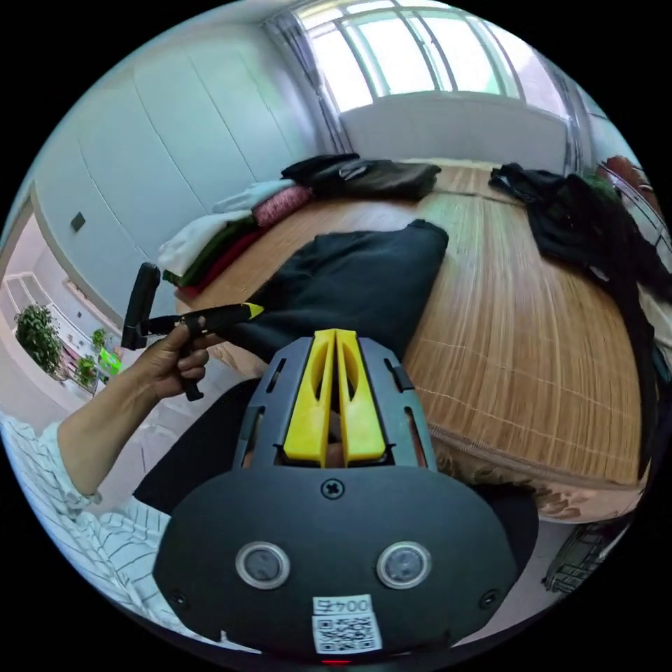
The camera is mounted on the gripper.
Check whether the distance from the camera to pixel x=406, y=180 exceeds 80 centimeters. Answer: no
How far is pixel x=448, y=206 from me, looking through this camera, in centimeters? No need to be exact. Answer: Relative to the camera, pixel x=448, y=206 sits at a depth of 45 centimeters.
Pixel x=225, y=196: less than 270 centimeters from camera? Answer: yes
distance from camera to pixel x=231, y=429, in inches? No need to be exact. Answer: Seen from the camera, pixel x=231, y=429 lies at a depth of 9 inches.
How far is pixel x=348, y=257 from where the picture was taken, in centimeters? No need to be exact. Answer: Seen from the camera, pixel x=348, y=257 lies at a depth of 34 centimeters.
